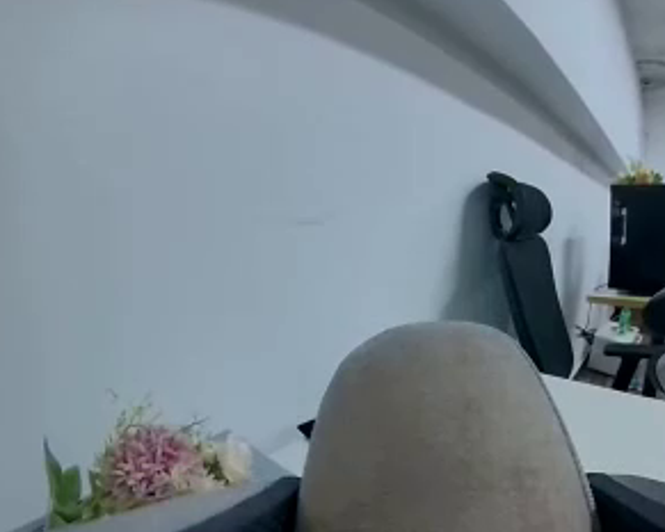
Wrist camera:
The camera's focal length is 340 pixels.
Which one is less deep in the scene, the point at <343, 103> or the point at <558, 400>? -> The closer one is the point at <558, 400>.
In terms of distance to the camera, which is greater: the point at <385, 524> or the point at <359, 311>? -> I think the point at <359, 311>.
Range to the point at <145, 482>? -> Estimated at 18.4 cm.
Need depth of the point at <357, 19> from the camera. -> It's roughly 54.1 cm from the lens.
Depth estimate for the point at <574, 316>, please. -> 155.2 cm or so.
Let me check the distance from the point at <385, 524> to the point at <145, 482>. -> I'd say 19.4 cm.
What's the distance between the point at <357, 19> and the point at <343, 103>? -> It's about 16.1 cm.
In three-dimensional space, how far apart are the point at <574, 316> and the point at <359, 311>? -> Estimated: 159.5 cm.
